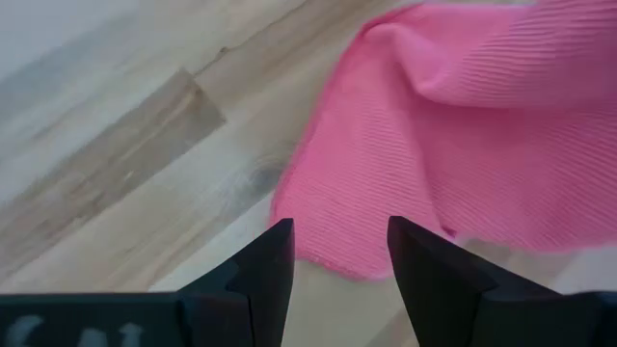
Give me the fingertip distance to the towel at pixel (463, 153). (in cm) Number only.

7.7

